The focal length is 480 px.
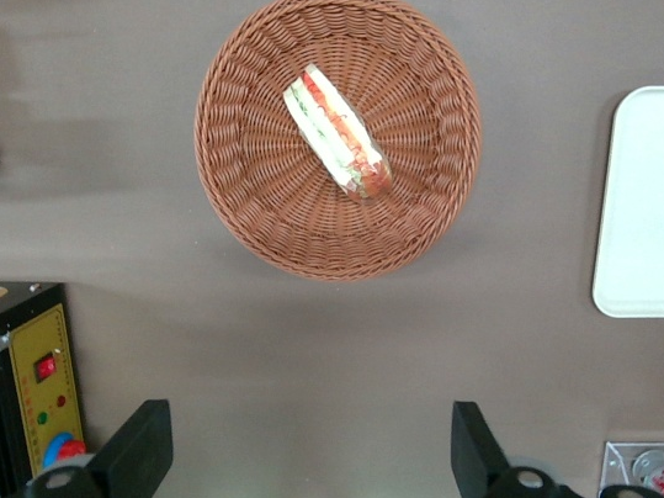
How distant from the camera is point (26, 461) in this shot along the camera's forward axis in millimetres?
540

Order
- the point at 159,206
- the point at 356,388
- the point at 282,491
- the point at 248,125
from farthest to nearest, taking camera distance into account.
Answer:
the point at 282,491 → the point at 356,388 → the point at 159,206 → the point at 248,125

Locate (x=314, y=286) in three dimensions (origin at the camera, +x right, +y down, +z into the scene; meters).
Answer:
(-0.021, 0.046, 0.589)

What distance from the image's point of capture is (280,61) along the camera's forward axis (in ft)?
1.705

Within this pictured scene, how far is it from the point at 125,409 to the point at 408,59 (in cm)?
56.6

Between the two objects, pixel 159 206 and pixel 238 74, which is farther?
pixel 159 206

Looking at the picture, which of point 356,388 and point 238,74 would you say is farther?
point 356,388

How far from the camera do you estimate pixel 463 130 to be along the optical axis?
1.608 feet

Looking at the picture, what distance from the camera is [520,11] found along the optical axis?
50.4 cm

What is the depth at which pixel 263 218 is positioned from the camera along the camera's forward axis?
54.9 centimetres

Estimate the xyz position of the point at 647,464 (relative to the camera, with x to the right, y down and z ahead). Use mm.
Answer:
(415, 283, 604)

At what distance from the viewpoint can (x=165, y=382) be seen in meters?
0.632

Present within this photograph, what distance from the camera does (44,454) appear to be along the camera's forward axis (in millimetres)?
568

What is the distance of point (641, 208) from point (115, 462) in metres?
0.603

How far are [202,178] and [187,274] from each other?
139mm

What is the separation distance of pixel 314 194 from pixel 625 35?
0.378 m

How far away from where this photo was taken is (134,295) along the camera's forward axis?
1.984 ft

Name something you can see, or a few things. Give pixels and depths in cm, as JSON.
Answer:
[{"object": "yellow panel", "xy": [40, 385], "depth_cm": 55.7}, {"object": "sandwich", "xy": [338, 134], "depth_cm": 44.8}, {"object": "round reddish-brown basket", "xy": [250, 212], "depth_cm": 54.2}]
